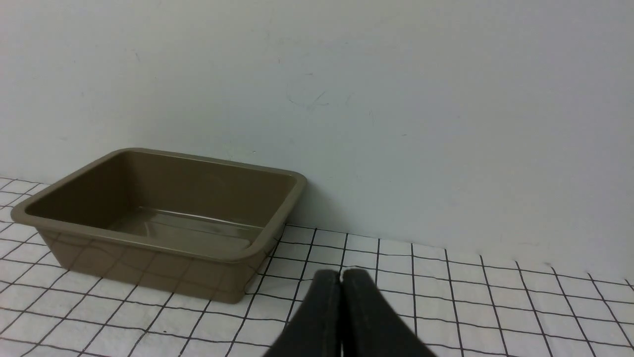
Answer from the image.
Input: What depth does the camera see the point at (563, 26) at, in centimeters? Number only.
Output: 50.5
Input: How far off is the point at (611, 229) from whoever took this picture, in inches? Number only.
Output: 23.5
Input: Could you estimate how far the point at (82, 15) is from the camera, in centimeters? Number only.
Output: 62.6
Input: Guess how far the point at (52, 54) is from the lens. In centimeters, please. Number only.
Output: 66.5
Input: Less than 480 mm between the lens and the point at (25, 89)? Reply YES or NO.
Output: NO
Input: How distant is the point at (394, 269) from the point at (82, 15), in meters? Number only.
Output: 0.556
